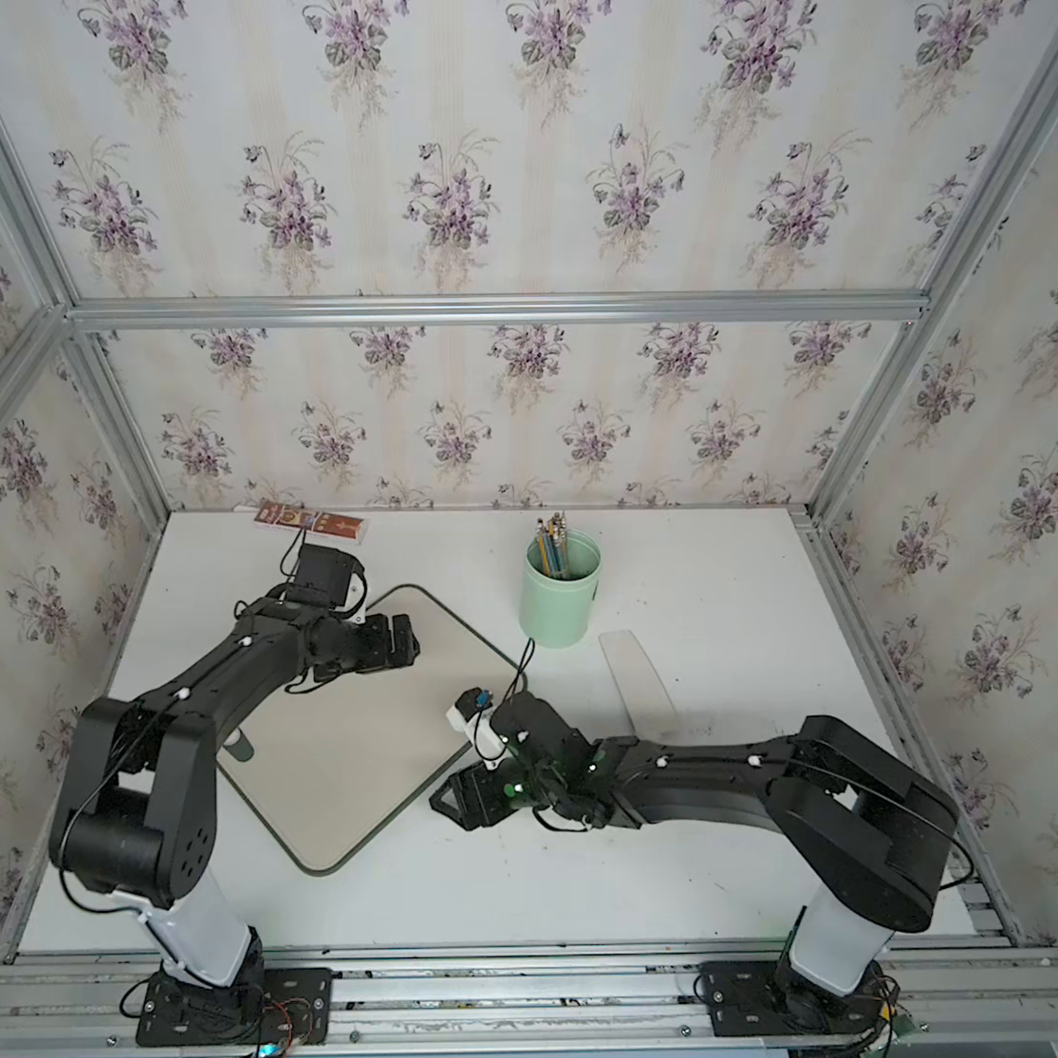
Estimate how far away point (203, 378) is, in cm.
107.6
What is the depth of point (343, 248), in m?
0.93
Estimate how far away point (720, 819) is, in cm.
56.2
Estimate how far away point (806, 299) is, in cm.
95.5
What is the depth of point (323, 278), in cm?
96.7
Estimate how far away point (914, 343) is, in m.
1.00
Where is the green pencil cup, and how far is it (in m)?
(555, 611), 1.016 m
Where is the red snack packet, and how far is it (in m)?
(270, 514), 1.205 m
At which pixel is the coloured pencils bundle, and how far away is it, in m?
(551, 537), 0.954 m
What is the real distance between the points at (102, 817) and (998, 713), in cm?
103.0
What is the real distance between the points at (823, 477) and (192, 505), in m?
1.12
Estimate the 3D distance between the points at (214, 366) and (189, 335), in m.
0.06
